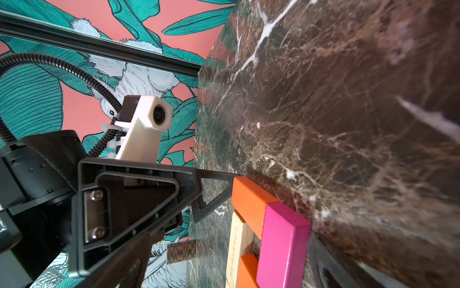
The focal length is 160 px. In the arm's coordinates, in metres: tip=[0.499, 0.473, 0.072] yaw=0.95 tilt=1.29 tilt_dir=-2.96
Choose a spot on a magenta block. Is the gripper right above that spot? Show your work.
Magenta block: at (283, 239)
Going straight down, the gripper lands at: (275, 235)
Offset right in the image ≈ 0.008 m
Offset up in the image ≈ -0.001 m
Image right, in the arm's axes = (cos(yaw), sin(yaw)) = (cos(0.95), sin(0.95)) = (0.582, 0.813)
Image up, in the arm's axes = (-sin(yaw), cos(yaw)) = (-0.813, 0.582)
Move = offset right * image right + offset up * image up = 0.008 * (0.582, 0.813) + (-0.001) * (-0.813, 0.582) = (0.005, 0.006) m
Goal = tip + move = (0.499, 0.473) + (0.005, 0.006) = (0.504, 0.479) m
Length of the move = sqrt(0.005^2 + 0.006^2) = 0.008 m
Lined up (within 0.02 m)? 0.008 < 0.02, so yes
